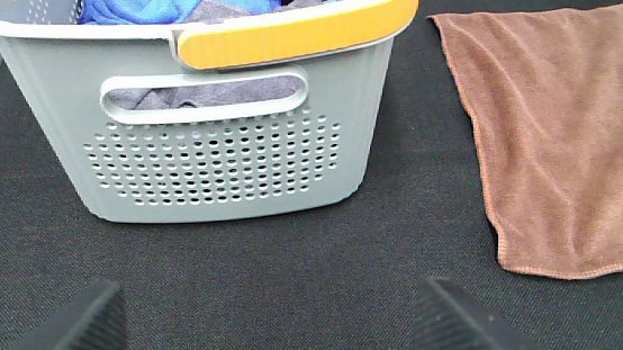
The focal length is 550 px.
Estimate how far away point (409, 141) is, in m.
0.492
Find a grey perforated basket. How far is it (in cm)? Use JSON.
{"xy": [290, 153], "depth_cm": 38.7}
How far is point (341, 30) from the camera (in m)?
0.304
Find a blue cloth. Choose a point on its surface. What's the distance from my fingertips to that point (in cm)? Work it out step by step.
Where the fingertips would meet: at (267, 319), depth ~ 12.1 cm
Blue cloth: at (110, 3), depth ~ 49.5 cm
Ahead = object depth - fingertip depth = 49.5 - 12.1 = 37.4 cm
Right of the fingertips ~ -13.9 cm
Down from the fingertips ~ -18.2 cm
Straight-line distance = sqrt(ahead**2 + right**2 + down**2) = sqrt(37.4**2 + (-13.9)**2 + (-18.2)**2) = 43.9 cm
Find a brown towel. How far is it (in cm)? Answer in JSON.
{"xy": [543, 77], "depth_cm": 53.4}
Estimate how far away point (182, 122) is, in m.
0.342
